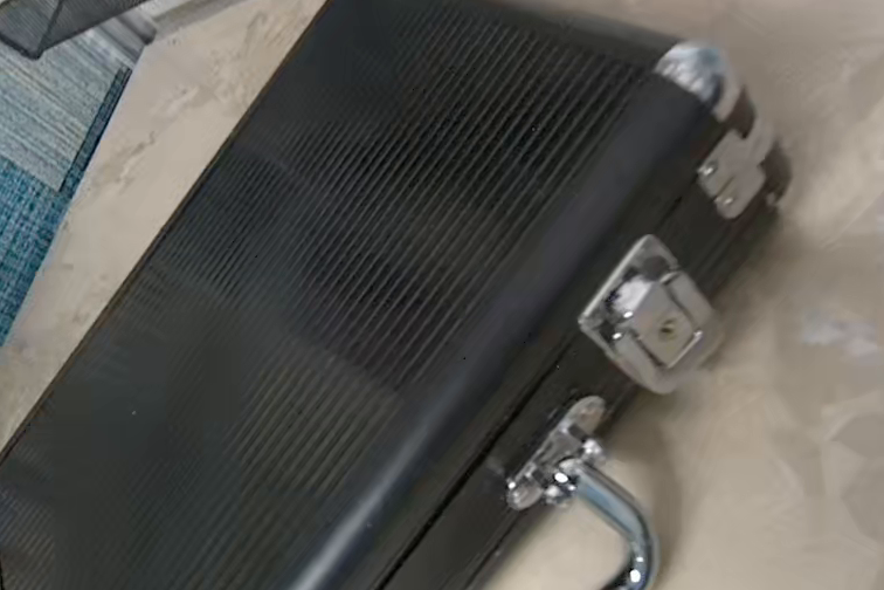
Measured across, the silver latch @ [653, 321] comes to 3 cm.
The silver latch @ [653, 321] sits 21 cm from the camera.
